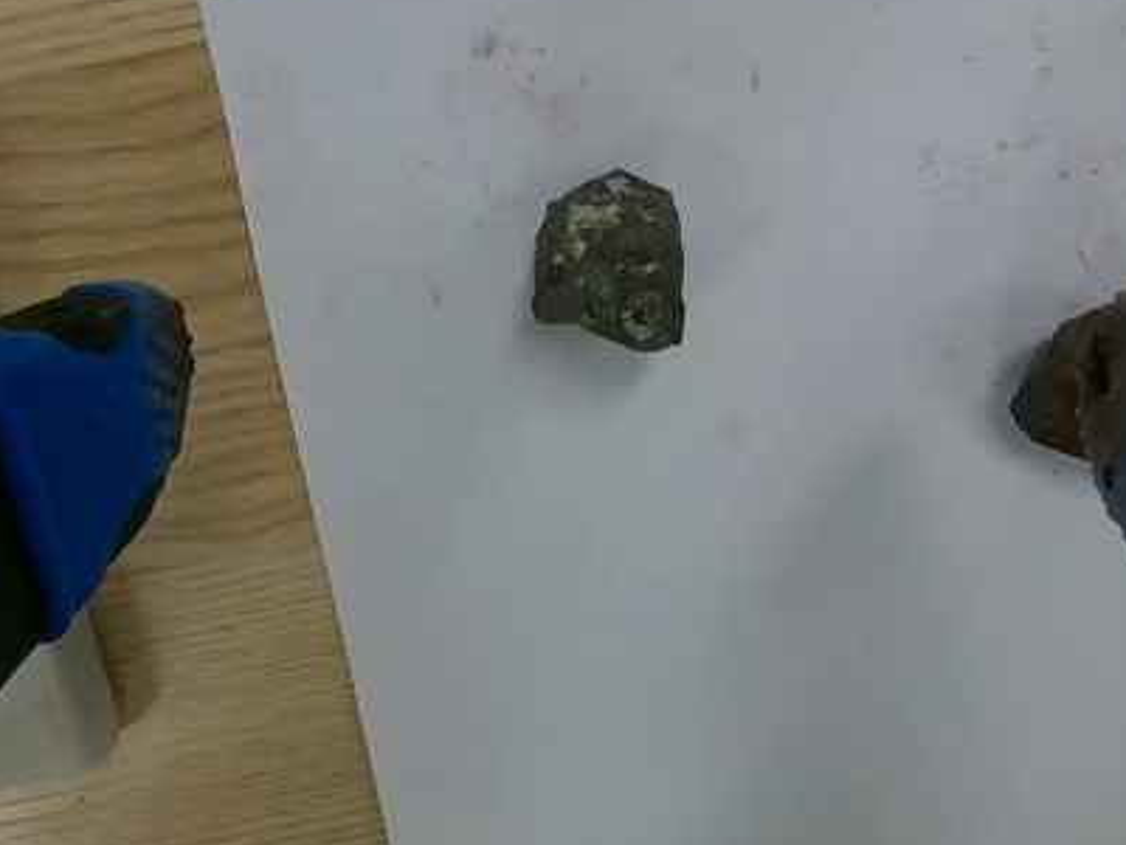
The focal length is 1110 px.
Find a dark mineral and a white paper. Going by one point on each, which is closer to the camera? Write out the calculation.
Dark mineral: pixel (606, 246), depth ≈ 16.0 cm
White paper: pixel (769, 683), depth ≈ 18.1 cm
Compare the depths: 16.0 < 18.1
Closer: dark mineral
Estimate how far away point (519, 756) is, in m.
0.184
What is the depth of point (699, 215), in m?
0.171
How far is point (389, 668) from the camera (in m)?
0.182
